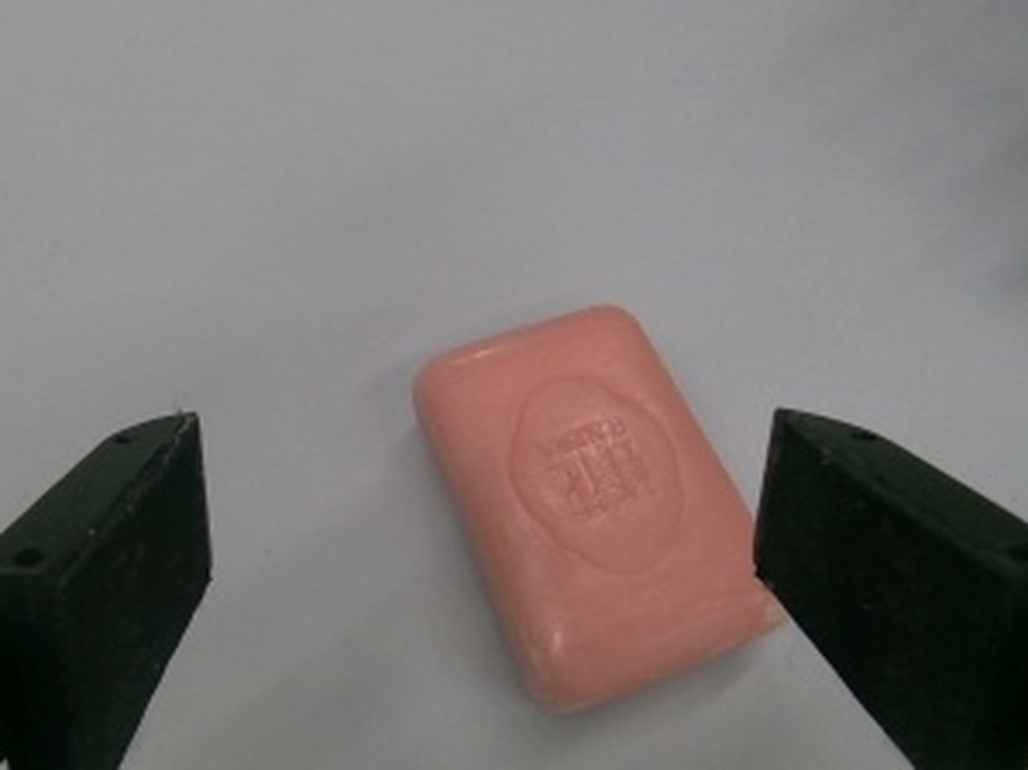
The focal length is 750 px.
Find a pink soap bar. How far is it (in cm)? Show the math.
Pixel: (606, 513)
Edge pixels: (527, 327), (667, 671)
Size in the image = sqrt((667 - 527)^2 + (671 - 327)^2) = 371 px
Real size ≈ 7.5 cm
Distance = focal length * real size / size in the image = 750 * 7.5 / 371 = 15.2 cm
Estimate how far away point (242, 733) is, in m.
0.154
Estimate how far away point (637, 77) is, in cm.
23.4
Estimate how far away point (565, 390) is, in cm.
15.7
